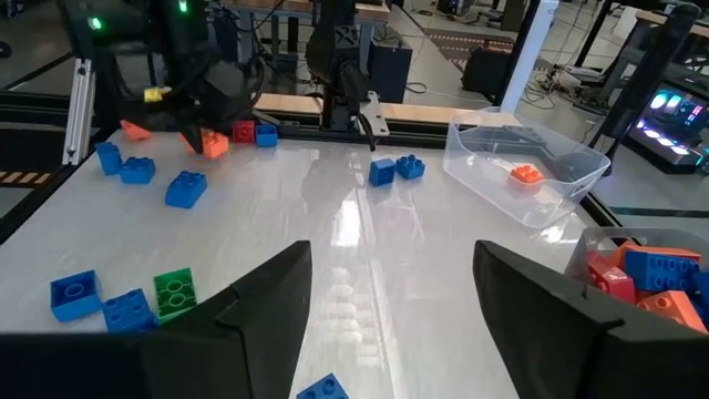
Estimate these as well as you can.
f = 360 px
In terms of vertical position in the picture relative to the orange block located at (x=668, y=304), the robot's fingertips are further up.
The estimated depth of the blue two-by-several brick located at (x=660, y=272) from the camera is 30.5 cm.
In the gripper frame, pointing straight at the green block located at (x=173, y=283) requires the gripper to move down.
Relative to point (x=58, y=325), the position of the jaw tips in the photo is higher.
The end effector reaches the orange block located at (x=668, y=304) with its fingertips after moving 24.7 cm right, 12.9 cm down and 14.7 cm forward.
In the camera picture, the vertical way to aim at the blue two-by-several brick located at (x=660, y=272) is down.
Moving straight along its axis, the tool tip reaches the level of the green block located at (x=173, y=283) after 18.1 cm.
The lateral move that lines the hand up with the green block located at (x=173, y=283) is 17.5 cm left.
